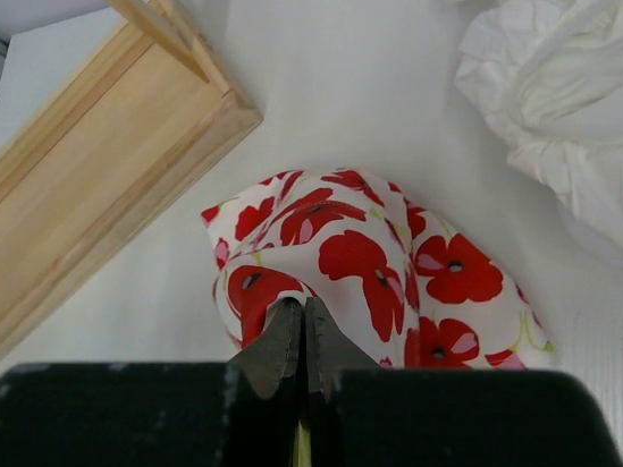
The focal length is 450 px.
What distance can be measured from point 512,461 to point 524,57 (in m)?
0.286

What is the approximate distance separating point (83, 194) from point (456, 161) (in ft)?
1.555

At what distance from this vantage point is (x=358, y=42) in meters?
0.475

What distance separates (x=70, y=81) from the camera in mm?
582

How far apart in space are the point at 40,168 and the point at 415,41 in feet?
1.784

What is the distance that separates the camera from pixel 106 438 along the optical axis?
1.42 inches

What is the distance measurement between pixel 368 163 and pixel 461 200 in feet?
0.317

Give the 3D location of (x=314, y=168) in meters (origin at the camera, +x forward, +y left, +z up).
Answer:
(0.461, -0.002, 0.066)

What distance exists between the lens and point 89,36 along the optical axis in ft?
2.200

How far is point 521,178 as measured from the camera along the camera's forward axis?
37.9 centimetres

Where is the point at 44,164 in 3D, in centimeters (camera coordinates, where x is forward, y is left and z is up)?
(63.4, 38.8, 9.9)

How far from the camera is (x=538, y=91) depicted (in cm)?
25.6

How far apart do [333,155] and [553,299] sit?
0.239 meters

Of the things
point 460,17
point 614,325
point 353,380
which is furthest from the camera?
point 460,17

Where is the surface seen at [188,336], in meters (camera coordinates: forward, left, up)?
(0.476, 0.134, -0.113)

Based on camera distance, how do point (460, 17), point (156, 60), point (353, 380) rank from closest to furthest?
point (353, 380) < point (460, 17) < point (156, 60)

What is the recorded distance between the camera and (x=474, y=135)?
403 mm

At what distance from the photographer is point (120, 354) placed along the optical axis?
50.7 cm

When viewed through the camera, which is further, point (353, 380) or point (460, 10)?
point (460, 10)

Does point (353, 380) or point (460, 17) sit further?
point (460, 17)

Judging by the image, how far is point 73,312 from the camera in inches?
21.74

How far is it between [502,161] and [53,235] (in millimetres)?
560

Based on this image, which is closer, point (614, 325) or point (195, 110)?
point (614, 325)
